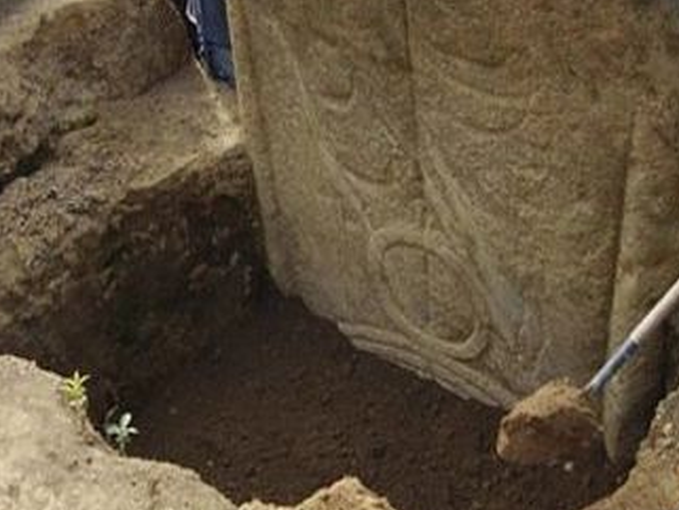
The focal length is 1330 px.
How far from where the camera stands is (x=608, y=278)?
4.24 m

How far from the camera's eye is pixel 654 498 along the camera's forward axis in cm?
395

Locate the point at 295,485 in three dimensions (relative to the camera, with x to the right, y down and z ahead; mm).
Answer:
(-166, 861, 4978)

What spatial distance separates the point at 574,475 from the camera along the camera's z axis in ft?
15.3

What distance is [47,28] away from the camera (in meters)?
5.59

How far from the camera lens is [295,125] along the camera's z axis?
4992 millimetres

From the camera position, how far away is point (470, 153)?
436cm

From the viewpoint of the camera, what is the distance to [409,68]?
4365 millimetres

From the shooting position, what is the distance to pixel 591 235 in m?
4.19

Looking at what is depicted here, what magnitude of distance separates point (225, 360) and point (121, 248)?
0.68 m

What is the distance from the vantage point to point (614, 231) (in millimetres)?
4128

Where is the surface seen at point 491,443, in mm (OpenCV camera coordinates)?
(569, 704, 4971)

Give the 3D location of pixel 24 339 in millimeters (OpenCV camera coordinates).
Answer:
(-1182, 317, 5019)

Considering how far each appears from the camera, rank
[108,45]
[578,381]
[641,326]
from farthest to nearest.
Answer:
1. [108,45]
2. [578,381]
3. [641,326]

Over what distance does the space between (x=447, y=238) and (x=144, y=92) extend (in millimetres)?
1812

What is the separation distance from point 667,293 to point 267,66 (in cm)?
173

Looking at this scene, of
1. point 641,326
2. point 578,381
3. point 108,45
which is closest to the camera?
point 641,326

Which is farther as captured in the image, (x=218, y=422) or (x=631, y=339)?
(x=218, y=422)

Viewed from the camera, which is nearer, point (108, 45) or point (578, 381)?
point (578, 381)

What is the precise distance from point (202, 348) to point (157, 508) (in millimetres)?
2002

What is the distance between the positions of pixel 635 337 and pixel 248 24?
184cm

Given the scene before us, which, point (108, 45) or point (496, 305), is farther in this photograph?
point (108, 45)

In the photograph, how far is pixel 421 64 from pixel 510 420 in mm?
1176
